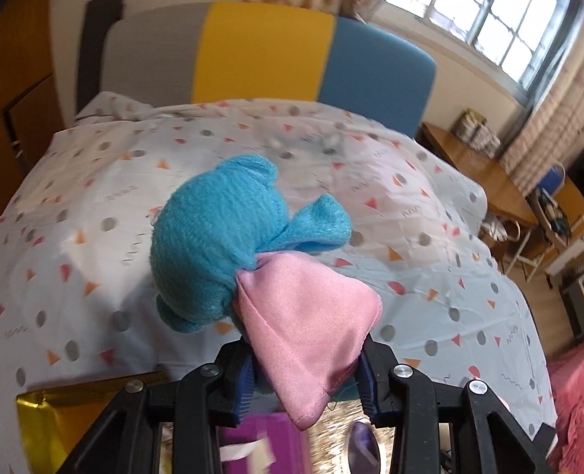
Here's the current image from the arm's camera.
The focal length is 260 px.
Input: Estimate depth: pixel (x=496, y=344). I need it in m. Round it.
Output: It's roughly 0.39 metres from the lens.
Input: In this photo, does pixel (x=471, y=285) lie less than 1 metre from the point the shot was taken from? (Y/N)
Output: Y
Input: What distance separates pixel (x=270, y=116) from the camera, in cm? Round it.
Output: That's 67 centimetres.
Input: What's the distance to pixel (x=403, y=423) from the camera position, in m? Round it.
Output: Around 0.05 metres.
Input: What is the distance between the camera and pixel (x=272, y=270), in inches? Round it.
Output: Maybe 4 inches.
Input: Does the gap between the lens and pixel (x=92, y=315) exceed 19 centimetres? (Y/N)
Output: Y
